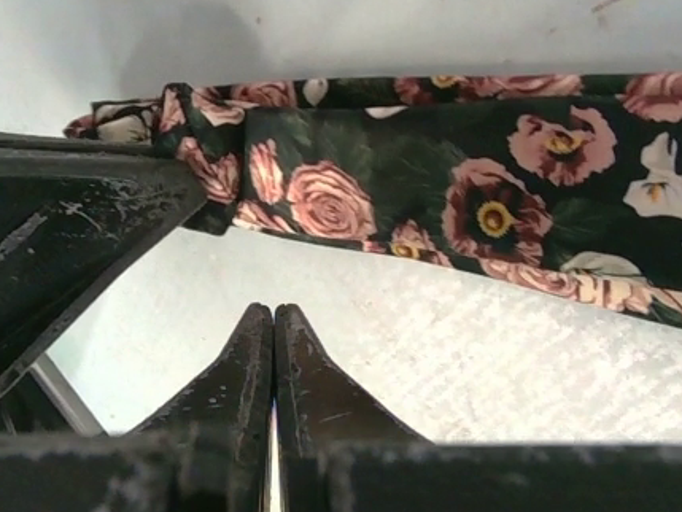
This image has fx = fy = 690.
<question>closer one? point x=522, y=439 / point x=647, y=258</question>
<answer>point x=647, y=258</answer>
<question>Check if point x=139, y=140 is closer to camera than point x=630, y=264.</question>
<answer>No</answer>
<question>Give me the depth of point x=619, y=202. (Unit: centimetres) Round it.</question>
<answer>12</answer>
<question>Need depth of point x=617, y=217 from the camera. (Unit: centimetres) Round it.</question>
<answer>12</answer>
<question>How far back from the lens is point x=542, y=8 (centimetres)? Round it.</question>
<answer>13</answer>
